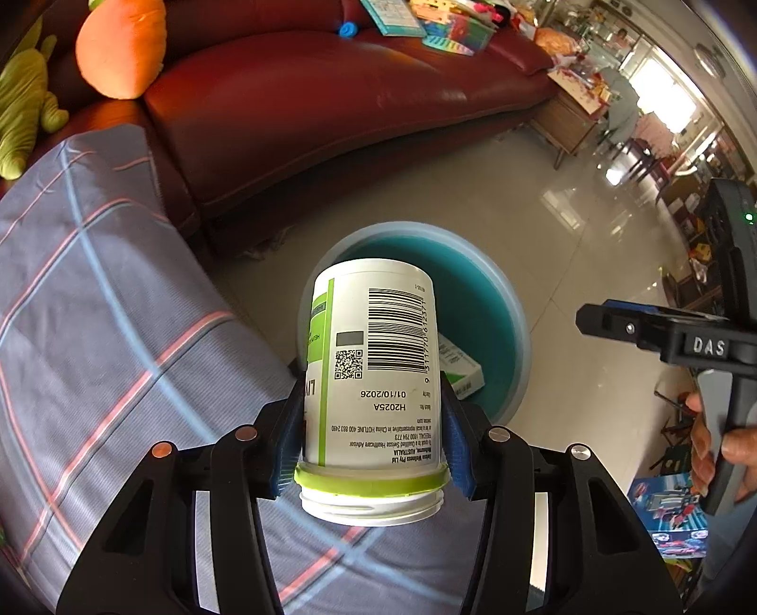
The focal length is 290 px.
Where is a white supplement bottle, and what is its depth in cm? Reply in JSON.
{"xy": [374, 374], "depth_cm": 8.9}
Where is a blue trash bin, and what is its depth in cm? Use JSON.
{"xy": [516, 331], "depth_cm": 28.6}
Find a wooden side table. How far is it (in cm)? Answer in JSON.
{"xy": [568, 123], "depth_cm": 108.3}
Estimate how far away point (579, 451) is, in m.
0.061
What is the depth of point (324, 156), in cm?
47.9
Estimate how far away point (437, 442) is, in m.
0.090
